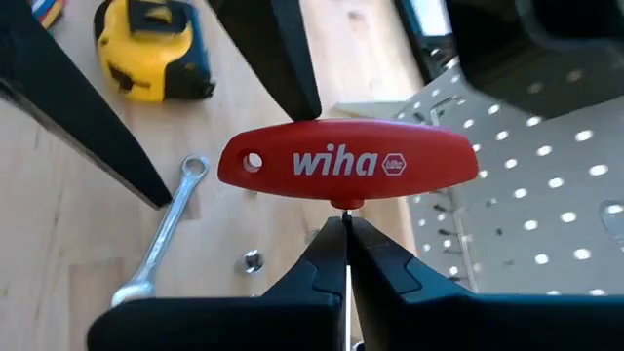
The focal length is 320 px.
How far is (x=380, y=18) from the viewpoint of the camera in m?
0.463

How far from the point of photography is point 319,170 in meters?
0.090

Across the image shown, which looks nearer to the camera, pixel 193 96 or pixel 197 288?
pixel 197 288

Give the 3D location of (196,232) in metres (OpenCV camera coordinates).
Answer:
(-0.096, 0.044, 0.248)

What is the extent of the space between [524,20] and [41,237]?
0.301 m

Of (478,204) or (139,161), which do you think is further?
(478,204)

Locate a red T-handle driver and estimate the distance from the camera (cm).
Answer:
[347, 163], 8.9 cm

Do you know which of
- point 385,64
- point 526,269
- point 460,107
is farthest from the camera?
point 385,64

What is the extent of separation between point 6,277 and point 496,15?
0.312 metres

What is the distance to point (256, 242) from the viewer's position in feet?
0.872

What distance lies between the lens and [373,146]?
0.087 meters

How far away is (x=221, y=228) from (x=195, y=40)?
0.507 feet

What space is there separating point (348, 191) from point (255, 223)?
0.634 ft

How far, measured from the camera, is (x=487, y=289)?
0.257 m

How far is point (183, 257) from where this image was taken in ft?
0.779

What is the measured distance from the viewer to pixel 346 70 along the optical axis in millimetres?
389

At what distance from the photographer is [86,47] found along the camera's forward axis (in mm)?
262

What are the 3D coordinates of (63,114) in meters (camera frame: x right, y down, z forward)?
(-0.050, -0.012, 0.062)

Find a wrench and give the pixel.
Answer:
(164, 229)
